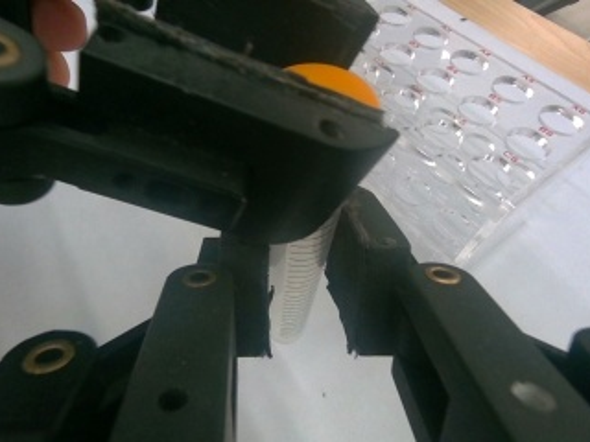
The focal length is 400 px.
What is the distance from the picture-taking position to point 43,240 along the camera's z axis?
200mm

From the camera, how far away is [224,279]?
73 mm

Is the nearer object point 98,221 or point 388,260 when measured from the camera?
point 388,260

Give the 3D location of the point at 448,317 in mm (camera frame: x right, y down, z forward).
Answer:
(24, 15, 64)

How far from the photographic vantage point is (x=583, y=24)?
1.692 metres

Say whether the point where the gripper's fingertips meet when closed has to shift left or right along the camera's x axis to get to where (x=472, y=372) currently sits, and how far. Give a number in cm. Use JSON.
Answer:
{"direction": "right", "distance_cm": 2.2}

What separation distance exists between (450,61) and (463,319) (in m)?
0.165

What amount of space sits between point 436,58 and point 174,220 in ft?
0.507

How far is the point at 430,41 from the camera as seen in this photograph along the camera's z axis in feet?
0.662

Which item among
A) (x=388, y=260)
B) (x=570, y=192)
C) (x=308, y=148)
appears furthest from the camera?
(x=570, y=192)

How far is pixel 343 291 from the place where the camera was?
0.089m

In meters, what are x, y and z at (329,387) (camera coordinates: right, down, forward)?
(0.014, 0.072, 0.174)

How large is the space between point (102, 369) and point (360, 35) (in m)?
0.077

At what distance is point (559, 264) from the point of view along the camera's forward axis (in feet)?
0.718

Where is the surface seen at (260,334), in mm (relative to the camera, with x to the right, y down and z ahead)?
(-7, 23, 81)

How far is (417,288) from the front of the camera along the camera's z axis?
0.238 feet

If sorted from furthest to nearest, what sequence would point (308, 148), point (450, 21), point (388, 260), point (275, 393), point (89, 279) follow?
1. point (450, 21)
2. point (89, 279)
3. point (275, 393)
4. point (388, 260)
5. point (308, 148)

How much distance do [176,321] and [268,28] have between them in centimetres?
5.8

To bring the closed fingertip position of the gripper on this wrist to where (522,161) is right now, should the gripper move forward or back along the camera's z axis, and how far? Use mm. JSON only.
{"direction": "forward", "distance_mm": 46}

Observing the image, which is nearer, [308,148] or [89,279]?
[308,148]

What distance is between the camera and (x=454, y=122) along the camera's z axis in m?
0.171

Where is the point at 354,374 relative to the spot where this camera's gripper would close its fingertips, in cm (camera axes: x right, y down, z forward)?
(2.5, 6.1, 6.6)

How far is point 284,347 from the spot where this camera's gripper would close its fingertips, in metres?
0.086

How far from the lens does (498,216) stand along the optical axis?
145 millimetres

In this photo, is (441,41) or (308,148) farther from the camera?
(441,41)

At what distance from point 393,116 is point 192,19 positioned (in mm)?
112
